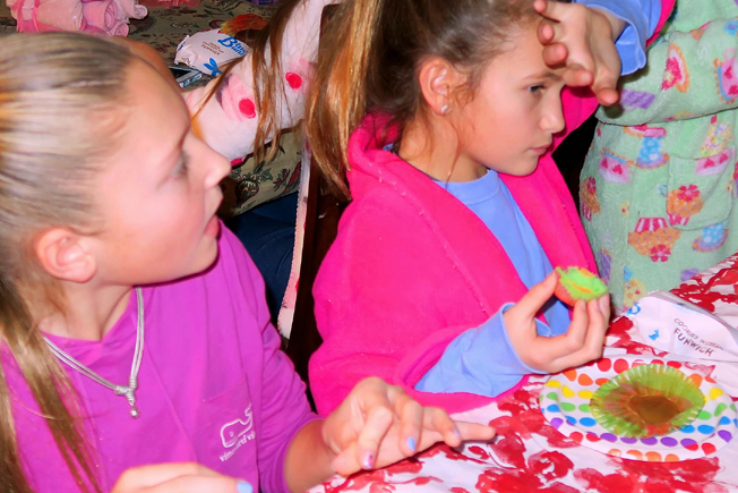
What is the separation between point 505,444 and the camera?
104 cm

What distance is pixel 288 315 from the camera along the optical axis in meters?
1.74

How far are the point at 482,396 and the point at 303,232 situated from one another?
50 centimetres

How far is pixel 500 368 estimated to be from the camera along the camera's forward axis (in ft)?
3.64

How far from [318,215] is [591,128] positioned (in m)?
1.64

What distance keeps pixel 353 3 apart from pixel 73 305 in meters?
0.63

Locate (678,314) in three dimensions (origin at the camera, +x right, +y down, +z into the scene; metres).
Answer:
(0.37, 0.08, 1.18)

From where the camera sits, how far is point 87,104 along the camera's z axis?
3.11 ft

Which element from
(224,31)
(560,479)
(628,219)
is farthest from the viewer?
(224,31)

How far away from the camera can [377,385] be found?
1.01 metres

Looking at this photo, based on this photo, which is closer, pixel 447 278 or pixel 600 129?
pixel 447 278

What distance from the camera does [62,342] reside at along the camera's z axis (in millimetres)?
1069

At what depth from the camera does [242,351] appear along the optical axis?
123cm

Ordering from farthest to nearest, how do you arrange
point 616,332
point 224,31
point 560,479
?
point 224,31, point 616,332, point 560,479

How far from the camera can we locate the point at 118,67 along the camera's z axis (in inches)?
38.5

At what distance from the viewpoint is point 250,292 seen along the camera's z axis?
4.07 ft

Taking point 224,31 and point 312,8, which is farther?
point 224,31

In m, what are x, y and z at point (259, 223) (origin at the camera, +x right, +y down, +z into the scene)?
(-0.25, -0.05, 2.25)

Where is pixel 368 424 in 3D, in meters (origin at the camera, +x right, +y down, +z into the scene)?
(0.00, 0.17, 0.94)

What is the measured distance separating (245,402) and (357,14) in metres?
0.59

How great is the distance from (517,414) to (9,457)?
0.52 m

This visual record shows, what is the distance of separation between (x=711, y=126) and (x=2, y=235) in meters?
1.16

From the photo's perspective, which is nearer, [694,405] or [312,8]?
[694,405]
